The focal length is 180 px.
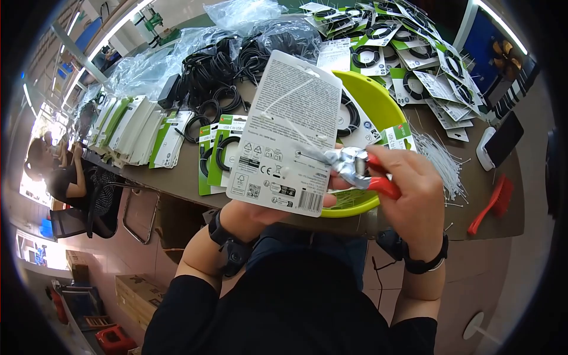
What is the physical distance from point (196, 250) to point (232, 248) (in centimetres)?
10.9

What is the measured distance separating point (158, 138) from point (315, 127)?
1.691ft

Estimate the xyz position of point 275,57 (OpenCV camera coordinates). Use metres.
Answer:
(-0.008, -0.138, 0.184)

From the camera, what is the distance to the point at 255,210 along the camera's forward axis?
202mm

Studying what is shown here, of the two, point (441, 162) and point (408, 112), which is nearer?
point (441, 162)

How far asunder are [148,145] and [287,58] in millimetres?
490

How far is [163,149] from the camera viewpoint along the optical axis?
440 mm

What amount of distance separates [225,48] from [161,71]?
34.9 cm

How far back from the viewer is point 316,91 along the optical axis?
19.8cm

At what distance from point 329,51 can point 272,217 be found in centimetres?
50.3

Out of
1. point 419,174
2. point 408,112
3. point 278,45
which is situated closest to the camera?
point 419,174

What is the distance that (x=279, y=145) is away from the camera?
176 millimetres

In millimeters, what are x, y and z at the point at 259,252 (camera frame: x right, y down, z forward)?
(-68, 235, 501)

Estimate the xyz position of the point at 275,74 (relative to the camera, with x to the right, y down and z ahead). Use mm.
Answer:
(-8, -112, 182)

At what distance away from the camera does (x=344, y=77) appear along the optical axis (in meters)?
0.305

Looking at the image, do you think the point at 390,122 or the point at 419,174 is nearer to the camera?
the point at 419,174

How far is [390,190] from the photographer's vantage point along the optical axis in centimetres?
15.2

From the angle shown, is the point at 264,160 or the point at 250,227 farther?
the point at 250,227

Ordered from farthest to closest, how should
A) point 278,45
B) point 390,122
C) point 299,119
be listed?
point 278,45 > point 390,122 > point 299,119

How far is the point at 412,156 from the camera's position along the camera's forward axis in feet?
0.472

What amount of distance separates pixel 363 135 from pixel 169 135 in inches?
19.75

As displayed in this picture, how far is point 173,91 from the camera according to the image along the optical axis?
1.594 feet

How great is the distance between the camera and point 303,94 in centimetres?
19.1
